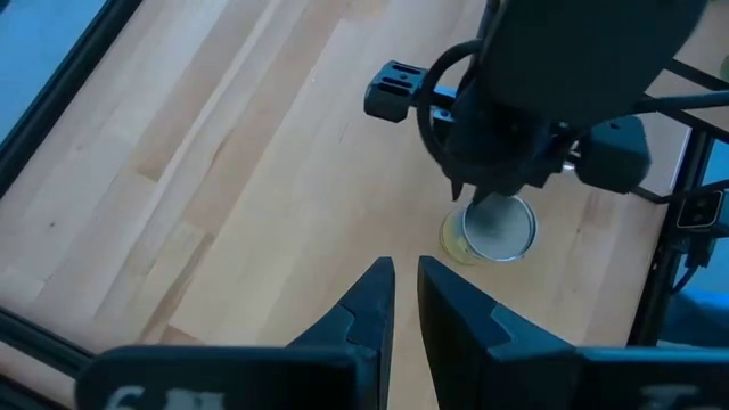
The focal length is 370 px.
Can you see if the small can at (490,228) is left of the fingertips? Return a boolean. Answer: false
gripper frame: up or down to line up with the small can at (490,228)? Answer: down
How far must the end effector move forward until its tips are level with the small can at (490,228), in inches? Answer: around 8.7 inches
